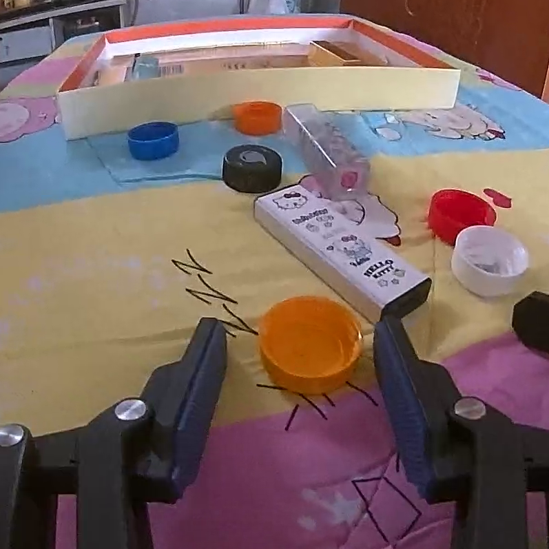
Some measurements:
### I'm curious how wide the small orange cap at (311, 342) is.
Just about 0.030m.

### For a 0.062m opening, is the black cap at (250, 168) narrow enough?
yes

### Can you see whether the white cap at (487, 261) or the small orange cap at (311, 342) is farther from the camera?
My answer is the white cap.

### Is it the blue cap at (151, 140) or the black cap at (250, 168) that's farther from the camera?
The blue cap lies farther out.

